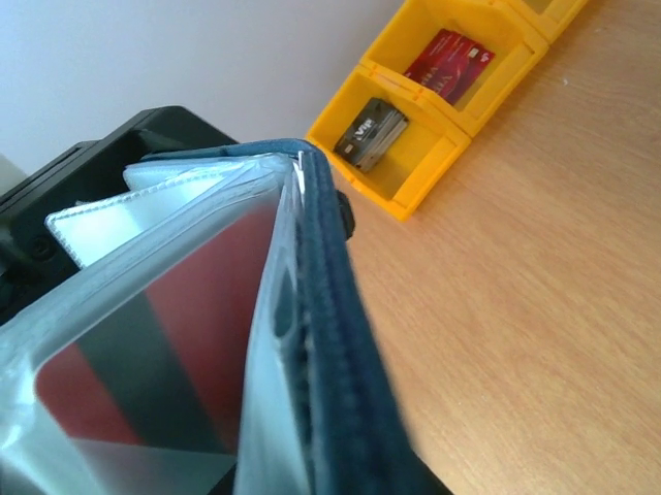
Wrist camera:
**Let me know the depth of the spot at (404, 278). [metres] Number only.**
0.477

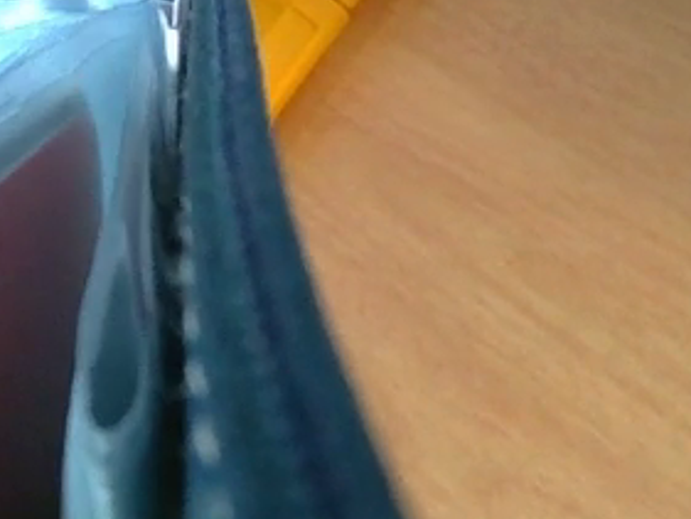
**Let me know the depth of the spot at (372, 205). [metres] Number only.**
0.481

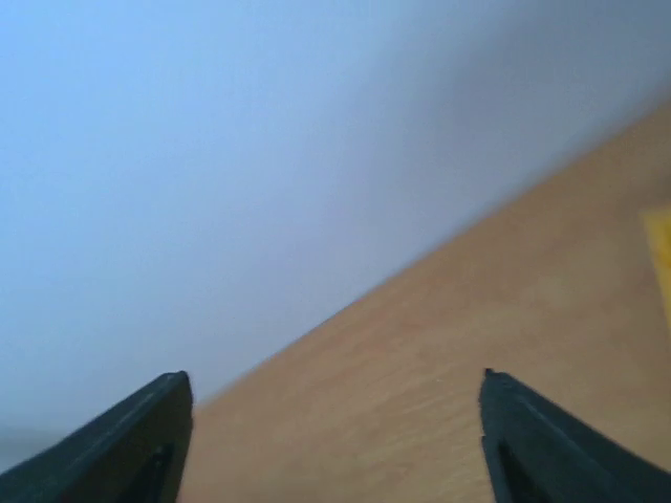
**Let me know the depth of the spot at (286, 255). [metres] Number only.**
0.497

